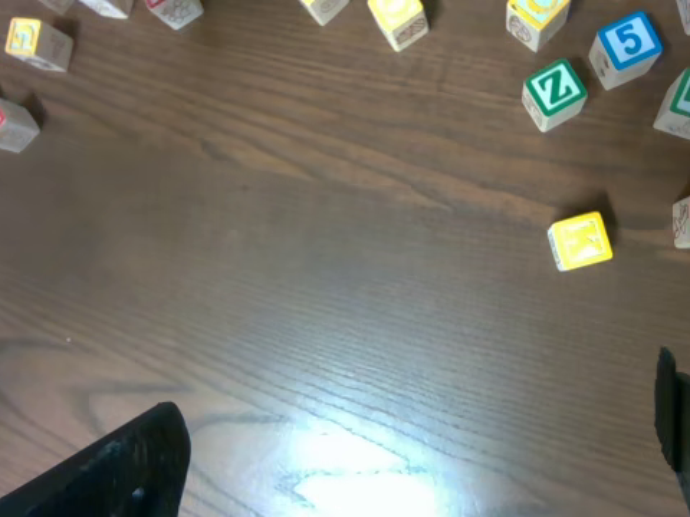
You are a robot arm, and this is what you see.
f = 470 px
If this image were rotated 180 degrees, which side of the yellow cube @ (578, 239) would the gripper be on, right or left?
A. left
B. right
B

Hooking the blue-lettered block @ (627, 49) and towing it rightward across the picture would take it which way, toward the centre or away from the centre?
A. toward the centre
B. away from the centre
B

